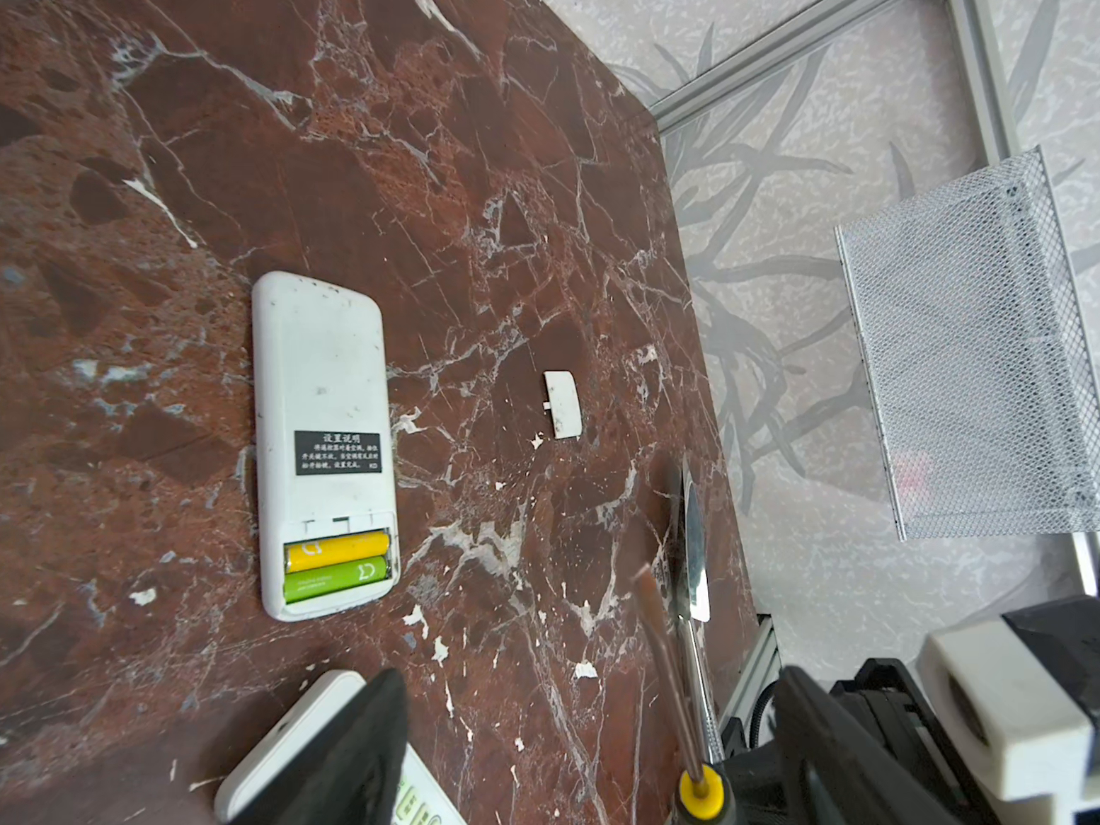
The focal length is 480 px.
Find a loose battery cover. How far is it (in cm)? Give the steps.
Pixel: (563, 404)
Opposite edges: (554, 370), (568, 438)
Span in the image = √((568 − 554)² + (438 − 370)²) = 69 px
Physical span ≈ 5.1 cm
Distance from the camera = focal length × physical span ÷ span in the image = 480 × 5.1 ÷ 69 = 35.5 cm
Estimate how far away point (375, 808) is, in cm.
8.3
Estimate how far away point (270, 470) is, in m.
0.185
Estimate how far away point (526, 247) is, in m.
0.373
